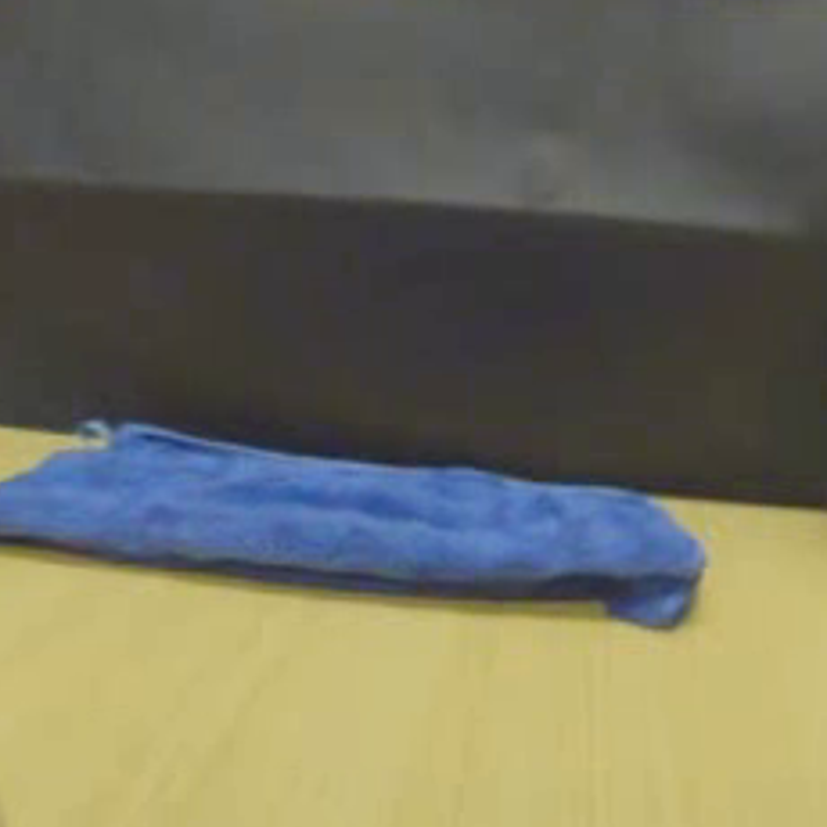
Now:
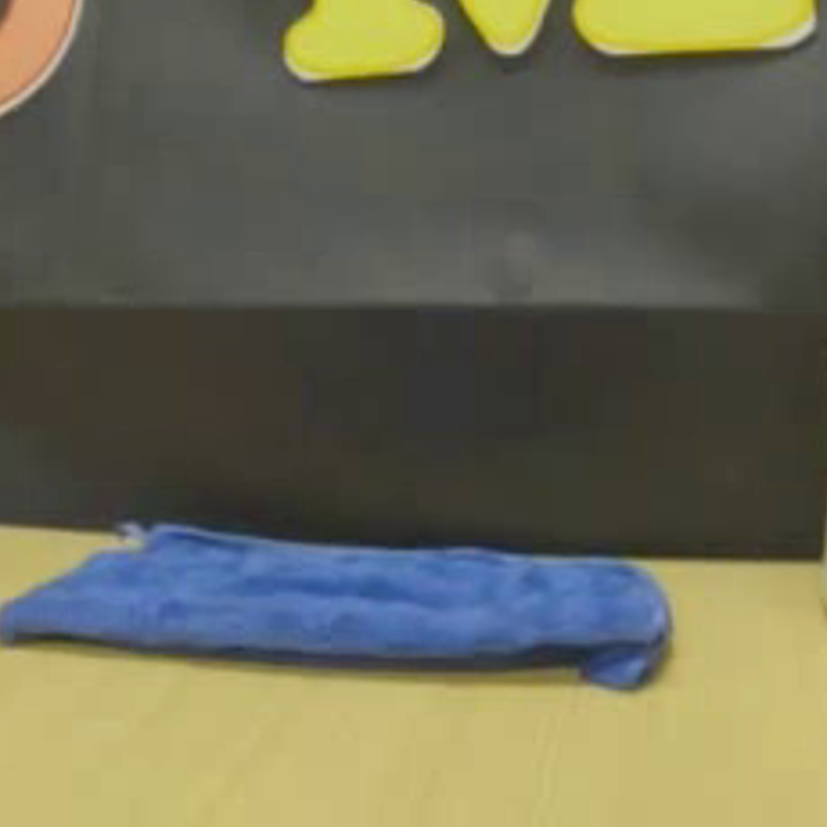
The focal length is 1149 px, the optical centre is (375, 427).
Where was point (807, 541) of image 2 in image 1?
[826, 487]
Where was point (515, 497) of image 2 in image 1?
[513, 420]
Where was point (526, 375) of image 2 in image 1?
[539, 291]
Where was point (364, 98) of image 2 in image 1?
out of view
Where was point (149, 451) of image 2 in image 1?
[114, 348]
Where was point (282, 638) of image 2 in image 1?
[278, 553]
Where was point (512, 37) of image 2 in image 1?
out of view
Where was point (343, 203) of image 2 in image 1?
[355, 95]
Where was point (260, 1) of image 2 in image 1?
out of view
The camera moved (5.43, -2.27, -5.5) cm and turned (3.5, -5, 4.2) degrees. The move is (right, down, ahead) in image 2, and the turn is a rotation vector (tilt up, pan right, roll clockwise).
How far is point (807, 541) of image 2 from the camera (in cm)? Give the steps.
In image 1: (826, 487)
Lens distortion: too large to triangulate
Depth by eye ≈ 67.5 cm
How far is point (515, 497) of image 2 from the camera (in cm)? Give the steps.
In image 1: (513, 420)
Lens distortion: too large to triangulate
Depth by eye ≈ 73.5 cm
